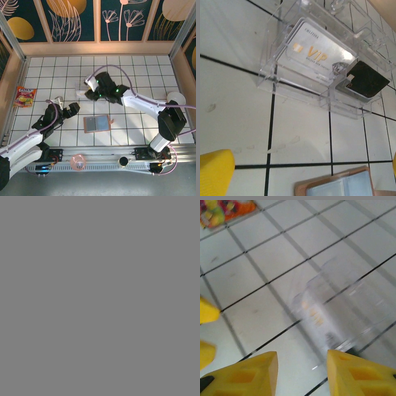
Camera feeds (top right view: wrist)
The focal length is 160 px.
Query: Which horizontal and vertical shift centers the end effector on the card holder located at (338, 188)? Roughly is fine. Say it as you would aloud.
Result: right by three centimetres and down by thirteen centimetres
Query: Required end-effector translation to the whitish-silver card located at (315, 53)? Roughly is fine. Say it as you would aloud.
Result: right by zero centimetres, up by four centimetres and forward by twelve centimetres
Query: From the tips of the fingers, how far forward along the approach axis is the black card located at (365, 79)? Roughly is fine. Say it as you would aloud.
Result: sixteen centimetres
Query: does the gripper need to shift right to line up with the black card located at (365, 79)
Reply YES or NO.
Result: YES
Query: How far should I advance the hand so its fingertips are level with the card holder located at (338, 188)? Roughly is fine. Say it as you would aloud.
Result: seven centimetres
